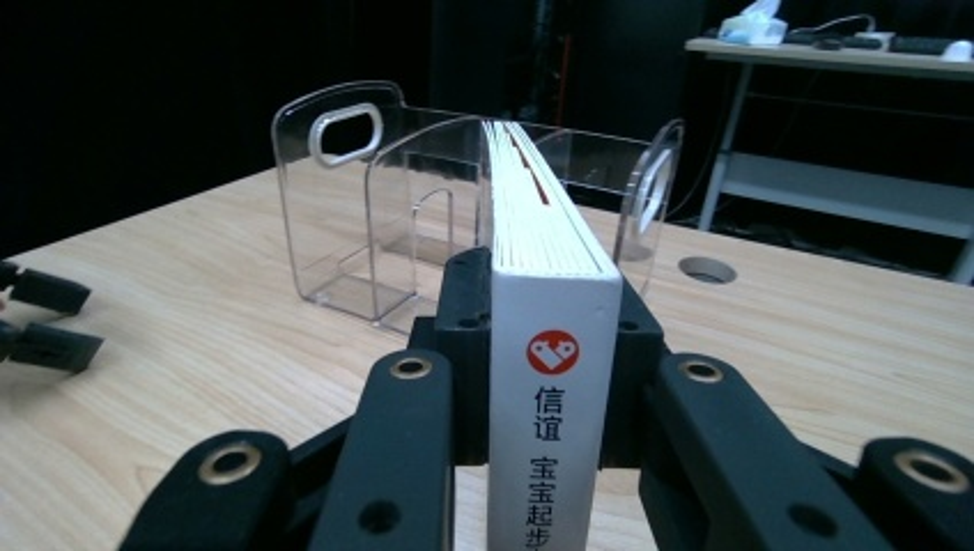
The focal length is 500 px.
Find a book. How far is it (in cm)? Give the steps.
Location: (550, 299)
Edges: (493, 336), (617, 335)
Apparent size = sqrt((617 - 493)^2 + (336 - 335)^2) = 124 px
True size ≈ 1.8 cm
Depth = focal length * true size / apparent size = 500 * 1.8 / 124 = 7.3 cm
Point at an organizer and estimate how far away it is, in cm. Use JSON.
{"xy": [380, 207], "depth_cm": 32.3}
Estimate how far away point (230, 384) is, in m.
0.31
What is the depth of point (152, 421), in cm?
28.1
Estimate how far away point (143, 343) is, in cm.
34.1
